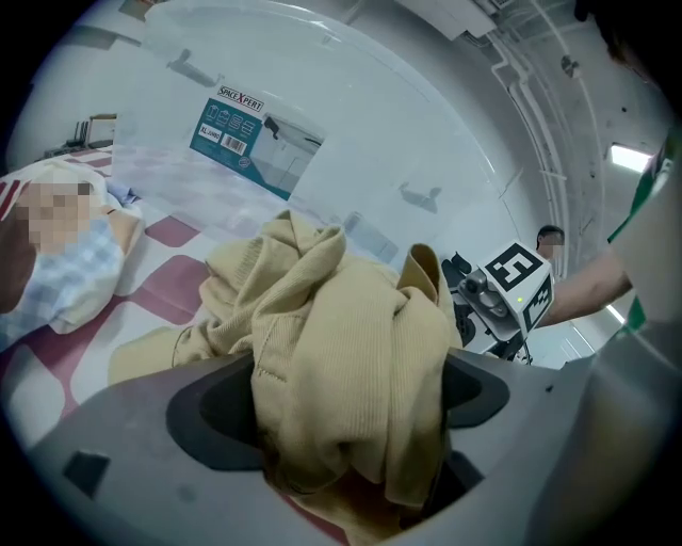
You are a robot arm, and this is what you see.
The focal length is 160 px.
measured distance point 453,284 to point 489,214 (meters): 1.13
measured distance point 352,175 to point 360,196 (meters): 0.12
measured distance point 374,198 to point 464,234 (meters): 1.69
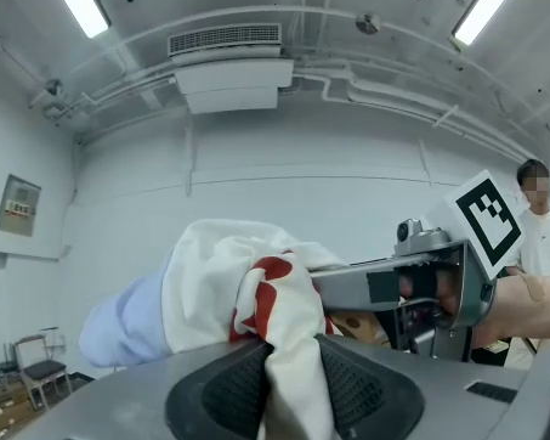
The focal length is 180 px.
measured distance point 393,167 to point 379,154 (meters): 0.21
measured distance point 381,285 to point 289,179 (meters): 1.68
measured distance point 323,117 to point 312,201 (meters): 1.05
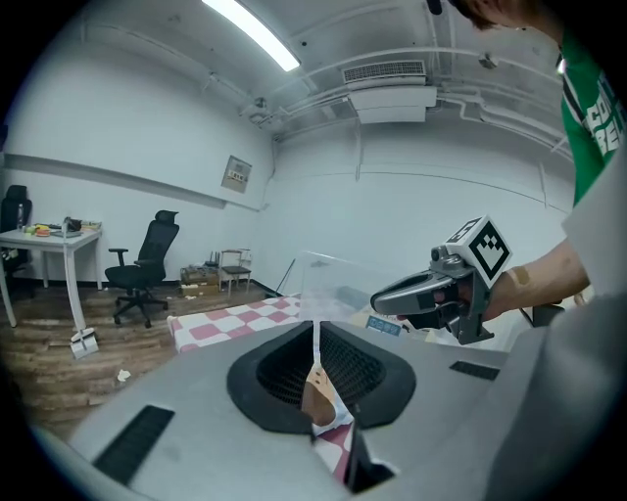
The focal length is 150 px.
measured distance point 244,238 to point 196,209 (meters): 0.99
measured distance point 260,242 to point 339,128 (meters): 2.45
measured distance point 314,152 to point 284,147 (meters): 0.82
